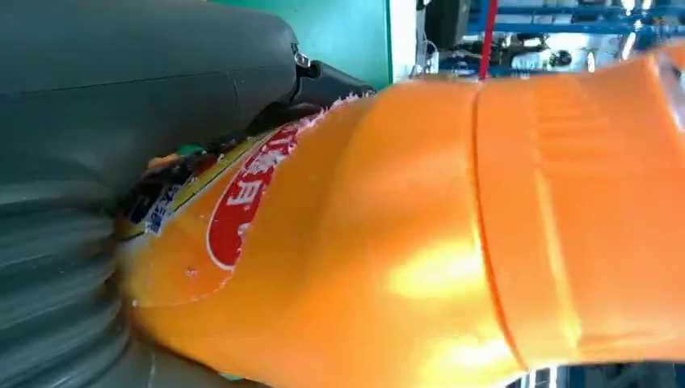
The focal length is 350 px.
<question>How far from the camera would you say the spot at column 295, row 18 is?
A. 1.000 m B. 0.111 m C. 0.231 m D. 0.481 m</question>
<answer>D</answer>
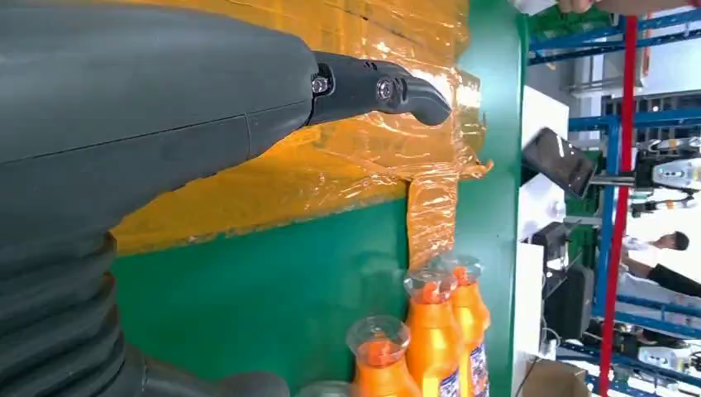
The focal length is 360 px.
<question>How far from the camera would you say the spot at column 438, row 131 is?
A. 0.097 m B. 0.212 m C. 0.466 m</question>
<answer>C</answer>
